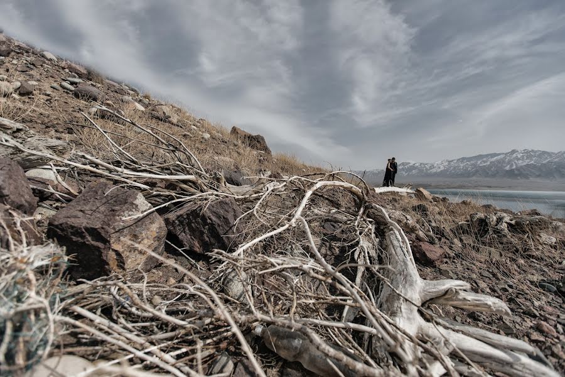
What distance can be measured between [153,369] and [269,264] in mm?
800

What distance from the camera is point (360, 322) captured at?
1.91 m

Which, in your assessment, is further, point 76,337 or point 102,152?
point 102,152

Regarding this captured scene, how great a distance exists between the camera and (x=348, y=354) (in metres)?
1.38

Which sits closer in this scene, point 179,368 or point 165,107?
point 179,368

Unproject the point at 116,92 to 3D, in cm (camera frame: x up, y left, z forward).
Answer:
(390, 671, 953)

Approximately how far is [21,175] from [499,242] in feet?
18.4

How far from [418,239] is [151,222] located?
3283 millimetres

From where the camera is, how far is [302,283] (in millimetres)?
1669

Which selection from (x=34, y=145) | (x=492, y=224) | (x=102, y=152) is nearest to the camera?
(x=34, y=145)

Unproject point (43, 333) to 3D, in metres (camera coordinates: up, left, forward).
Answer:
(-0.57, 0.94, 0.93)

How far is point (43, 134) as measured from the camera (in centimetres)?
404

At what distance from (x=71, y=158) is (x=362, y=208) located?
3.65 m

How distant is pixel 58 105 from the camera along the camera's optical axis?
18.3 feet

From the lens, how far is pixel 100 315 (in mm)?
1447

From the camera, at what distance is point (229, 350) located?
1.52 m

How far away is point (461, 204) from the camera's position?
7.68 metres

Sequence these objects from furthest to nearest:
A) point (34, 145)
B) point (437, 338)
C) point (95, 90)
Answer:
point (95, 90) → point (34, 145) → point (437, 338)

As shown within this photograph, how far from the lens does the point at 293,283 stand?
4.53ft

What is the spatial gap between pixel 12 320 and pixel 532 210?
24.6ft

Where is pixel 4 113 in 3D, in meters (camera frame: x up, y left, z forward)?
(1.17, 4.35, 3.69)

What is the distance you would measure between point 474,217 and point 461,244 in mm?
966

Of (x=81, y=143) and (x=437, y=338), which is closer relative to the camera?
(x=437, y=338)
